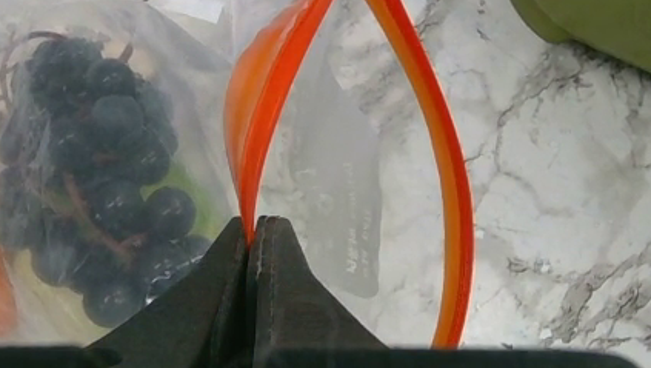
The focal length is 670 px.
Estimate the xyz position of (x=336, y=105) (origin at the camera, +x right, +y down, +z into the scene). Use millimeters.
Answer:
(6, -46, 390)

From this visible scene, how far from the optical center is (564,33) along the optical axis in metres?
0.436

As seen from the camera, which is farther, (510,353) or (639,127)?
(639,127)

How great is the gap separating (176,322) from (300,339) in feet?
0.056

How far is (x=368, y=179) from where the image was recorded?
38.4 cm

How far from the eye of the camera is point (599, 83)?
1.485 ft

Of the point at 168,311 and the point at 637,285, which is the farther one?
the point at 637,285

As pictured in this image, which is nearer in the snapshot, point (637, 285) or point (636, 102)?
point (637, 285)

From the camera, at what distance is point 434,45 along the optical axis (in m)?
0.422

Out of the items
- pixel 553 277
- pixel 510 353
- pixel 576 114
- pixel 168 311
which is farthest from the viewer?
pixel 576 114

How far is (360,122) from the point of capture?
0.392 meters

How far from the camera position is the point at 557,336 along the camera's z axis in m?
0.396

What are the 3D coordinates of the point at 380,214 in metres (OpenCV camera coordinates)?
(0.031, 0.017, 0.382)

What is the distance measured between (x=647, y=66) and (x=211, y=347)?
1.380ft

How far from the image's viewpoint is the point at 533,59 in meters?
0.442

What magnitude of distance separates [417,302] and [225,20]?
193 mm

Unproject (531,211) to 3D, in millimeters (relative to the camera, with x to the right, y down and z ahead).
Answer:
(124, 16, 412)

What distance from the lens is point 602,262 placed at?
0.418 metres

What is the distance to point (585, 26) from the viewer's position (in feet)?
1.356

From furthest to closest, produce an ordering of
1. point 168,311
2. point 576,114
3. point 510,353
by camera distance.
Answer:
point 576,114, point 168,311, point 510,353

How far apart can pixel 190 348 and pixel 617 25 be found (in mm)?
390

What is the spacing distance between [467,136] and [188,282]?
331 millimetres

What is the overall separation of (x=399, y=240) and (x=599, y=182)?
14.5cm
